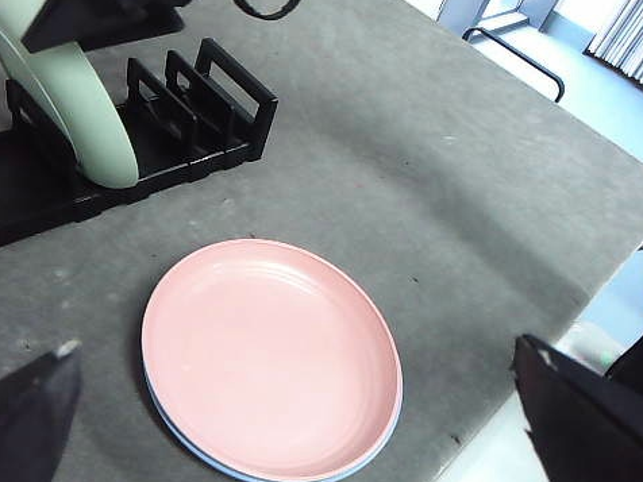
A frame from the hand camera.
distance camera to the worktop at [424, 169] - 74.9cm.
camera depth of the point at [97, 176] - 48.7cm.
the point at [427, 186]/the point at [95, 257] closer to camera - The point at [95, 257].
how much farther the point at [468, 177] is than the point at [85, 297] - 28.8cm.
